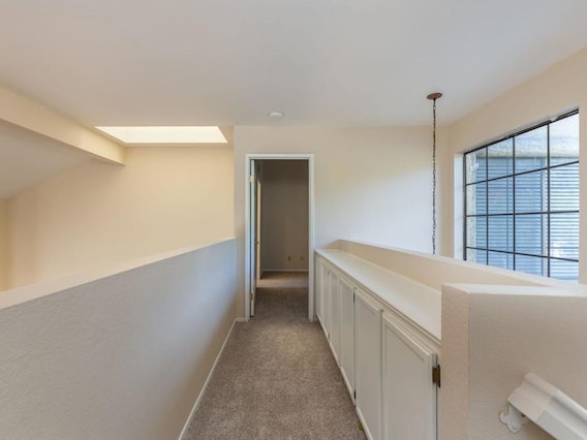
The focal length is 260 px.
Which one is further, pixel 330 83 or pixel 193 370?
pixel 330 83

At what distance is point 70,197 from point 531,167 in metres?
6.36

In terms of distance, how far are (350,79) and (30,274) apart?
5.89 m

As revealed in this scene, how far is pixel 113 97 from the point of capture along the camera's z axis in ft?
8.40

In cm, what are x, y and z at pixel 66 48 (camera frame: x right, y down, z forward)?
(-165, -125, 180)

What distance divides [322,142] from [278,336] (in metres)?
2.50

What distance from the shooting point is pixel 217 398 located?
184 centimetres

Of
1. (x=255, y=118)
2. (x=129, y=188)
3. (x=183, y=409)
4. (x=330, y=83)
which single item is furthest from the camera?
(x=129, y=188)

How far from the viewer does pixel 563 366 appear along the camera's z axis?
0.69 m

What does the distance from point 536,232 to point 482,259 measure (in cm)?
80

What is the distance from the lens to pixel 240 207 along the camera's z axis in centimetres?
338

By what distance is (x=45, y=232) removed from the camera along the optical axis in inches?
168

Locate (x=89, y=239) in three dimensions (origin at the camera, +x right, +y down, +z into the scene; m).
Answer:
(-3.53, 0.33, 4.30)

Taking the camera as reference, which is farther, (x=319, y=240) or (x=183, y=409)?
(x=319, y=240)

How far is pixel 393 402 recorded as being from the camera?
1.15 meters

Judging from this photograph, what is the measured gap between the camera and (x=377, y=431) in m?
1.30

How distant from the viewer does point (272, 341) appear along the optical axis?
272cm

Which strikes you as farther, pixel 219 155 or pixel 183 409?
pixel 219 155

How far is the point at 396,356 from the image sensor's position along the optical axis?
1.11 metres

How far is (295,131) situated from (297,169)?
9.49 ft

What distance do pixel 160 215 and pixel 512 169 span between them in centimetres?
493

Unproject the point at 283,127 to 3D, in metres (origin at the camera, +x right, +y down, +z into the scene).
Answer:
(-0.14, -1.24, 3.46)

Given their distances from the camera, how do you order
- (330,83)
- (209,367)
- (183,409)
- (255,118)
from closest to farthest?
(183,409), (209,367), (330,83), (255,118)
